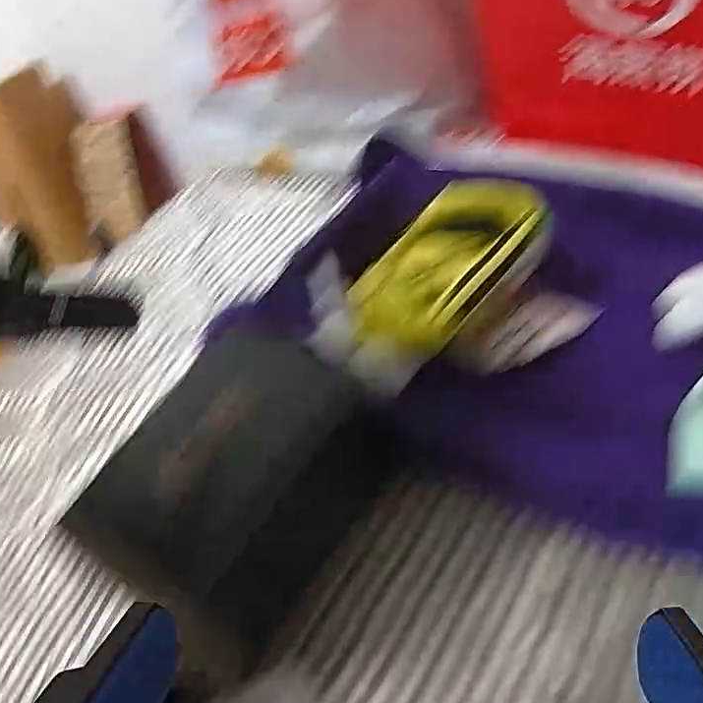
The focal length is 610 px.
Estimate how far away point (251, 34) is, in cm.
37.6
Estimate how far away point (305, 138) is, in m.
0.440
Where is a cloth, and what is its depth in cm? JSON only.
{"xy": [544, 404], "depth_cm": 27.2}
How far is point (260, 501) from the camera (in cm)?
19.3
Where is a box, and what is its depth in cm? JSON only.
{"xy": [216, 485], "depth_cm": 19.6}
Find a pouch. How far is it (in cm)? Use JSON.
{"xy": [445, 256], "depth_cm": 29.4}
